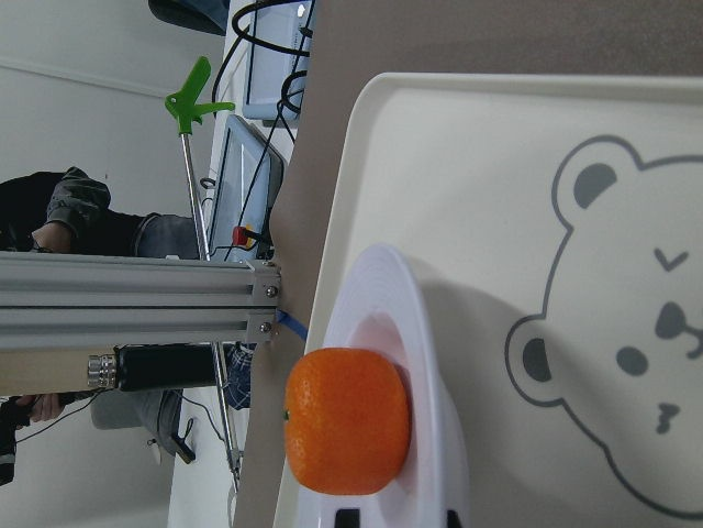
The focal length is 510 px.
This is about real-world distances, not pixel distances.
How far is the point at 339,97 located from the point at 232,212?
511 millimetres

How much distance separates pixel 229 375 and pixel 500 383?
0.599 metres

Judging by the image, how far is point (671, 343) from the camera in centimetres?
15.5

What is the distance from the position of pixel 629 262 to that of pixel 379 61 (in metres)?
0.203

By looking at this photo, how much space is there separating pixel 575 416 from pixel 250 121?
746 mm

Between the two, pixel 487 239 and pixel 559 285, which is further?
pixel 487 239

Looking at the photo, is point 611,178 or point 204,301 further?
point 204,301

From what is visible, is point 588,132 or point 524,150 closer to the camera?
point 588,132

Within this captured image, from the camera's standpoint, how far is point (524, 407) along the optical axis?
20.3 centimetres

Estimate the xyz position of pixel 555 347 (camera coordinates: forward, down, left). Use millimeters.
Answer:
(192, 32, -76)

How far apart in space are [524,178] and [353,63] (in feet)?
0.583

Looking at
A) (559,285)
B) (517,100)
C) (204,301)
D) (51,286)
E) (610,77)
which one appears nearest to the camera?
(610,77)

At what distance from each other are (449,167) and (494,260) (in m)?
0.055

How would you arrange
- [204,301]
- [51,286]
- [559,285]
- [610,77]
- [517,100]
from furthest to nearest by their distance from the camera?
[204,301] → [51,286] → [517,100] → [559,285] → [610,77]

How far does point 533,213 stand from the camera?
0.204 m

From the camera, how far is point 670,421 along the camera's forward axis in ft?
0.506

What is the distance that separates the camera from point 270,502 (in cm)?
43.4

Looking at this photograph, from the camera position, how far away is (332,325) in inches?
12.24

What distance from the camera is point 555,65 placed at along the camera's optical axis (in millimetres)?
200

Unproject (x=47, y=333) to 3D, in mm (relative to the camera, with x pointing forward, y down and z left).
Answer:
(356, 50, 214)

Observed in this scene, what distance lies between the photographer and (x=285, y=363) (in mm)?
413

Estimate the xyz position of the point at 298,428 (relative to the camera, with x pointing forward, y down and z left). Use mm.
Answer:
(199, 65, 21)

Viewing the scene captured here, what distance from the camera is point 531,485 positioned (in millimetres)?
198
